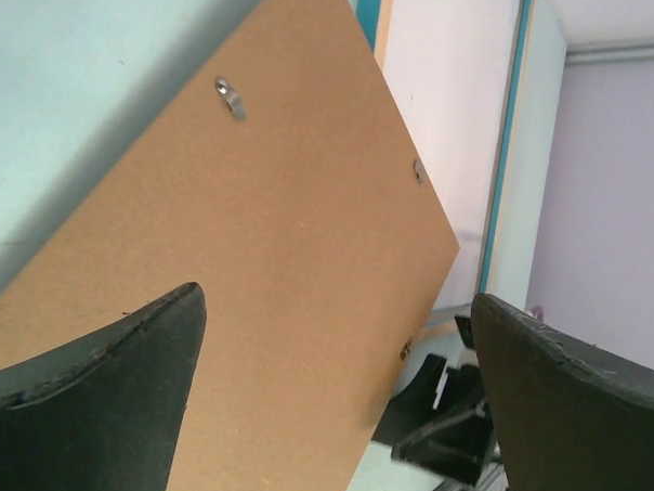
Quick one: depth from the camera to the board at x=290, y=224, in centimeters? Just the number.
28.7

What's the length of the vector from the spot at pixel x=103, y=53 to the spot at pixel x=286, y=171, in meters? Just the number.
0.112

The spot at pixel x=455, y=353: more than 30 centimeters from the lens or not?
yes

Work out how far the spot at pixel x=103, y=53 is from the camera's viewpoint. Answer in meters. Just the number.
0.199

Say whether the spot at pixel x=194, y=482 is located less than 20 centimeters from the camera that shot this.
no

